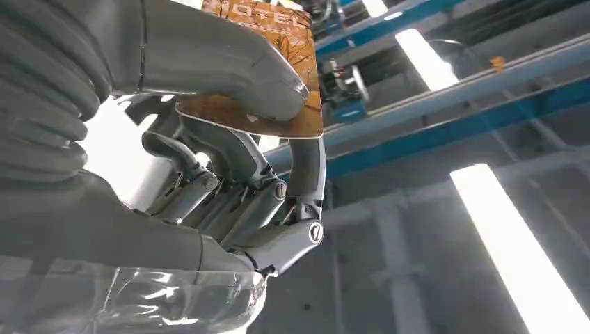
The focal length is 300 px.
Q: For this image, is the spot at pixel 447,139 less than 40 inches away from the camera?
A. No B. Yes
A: A
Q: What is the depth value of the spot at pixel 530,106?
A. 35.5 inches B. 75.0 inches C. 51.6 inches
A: B
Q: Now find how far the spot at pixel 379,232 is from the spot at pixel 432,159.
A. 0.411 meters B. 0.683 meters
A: B
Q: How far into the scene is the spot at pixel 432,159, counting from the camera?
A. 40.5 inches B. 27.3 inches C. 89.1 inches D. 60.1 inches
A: C
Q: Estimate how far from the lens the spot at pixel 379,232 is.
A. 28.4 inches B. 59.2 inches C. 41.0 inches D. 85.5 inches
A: D
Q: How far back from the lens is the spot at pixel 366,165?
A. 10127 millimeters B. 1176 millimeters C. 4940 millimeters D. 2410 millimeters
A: D
